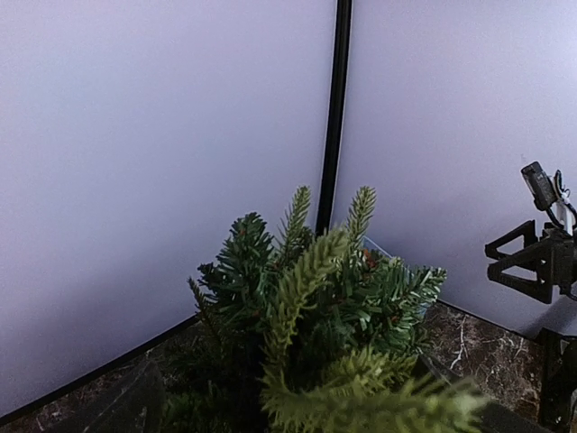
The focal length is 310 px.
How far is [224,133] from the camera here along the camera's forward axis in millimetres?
565

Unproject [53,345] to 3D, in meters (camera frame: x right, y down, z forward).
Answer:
(-0.385, 0.216, 0.394)

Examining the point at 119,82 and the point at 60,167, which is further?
the point at 119,82

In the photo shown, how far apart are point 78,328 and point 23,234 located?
0.651ft

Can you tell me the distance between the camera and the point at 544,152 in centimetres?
49.8

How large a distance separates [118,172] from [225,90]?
0.806 feet

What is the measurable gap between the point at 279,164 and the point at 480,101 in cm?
50.0

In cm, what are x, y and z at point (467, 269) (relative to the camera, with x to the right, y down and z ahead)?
(48.7, 13.5, 70.0)

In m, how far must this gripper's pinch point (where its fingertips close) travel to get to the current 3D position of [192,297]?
0.585

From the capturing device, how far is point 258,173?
26.61 inches

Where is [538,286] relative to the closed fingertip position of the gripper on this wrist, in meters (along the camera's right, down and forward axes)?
(0.263, 0.017, 0.143)

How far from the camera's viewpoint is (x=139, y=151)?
1.451 ft

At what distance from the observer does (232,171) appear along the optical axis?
0.614 meters

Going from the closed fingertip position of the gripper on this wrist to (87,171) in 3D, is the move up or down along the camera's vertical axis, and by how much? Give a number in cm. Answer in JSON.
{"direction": "up", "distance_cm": 12.0}

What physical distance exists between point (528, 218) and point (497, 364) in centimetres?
33.9

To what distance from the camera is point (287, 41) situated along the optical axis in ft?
1.982

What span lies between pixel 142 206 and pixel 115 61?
235 millimetres

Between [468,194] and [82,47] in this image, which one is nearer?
[82,47]

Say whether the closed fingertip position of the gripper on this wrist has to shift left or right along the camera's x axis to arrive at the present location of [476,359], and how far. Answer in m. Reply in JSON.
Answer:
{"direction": "right", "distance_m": 0.412}

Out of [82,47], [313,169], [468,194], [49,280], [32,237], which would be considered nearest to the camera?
[82,47]

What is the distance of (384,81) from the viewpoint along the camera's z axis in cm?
70.9

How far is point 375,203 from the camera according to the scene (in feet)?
2.733

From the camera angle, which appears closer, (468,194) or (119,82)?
(119,82)

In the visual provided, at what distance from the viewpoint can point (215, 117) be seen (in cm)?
53.6

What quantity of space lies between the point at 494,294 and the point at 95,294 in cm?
90.0

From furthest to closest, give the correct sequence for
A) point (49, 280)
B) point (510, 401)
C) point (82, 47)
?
point (510, 401), point (49, 280), point (82, 47)

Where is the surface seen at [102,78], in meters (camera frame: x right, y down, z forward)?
(-0.250, -0.195, 0.354)
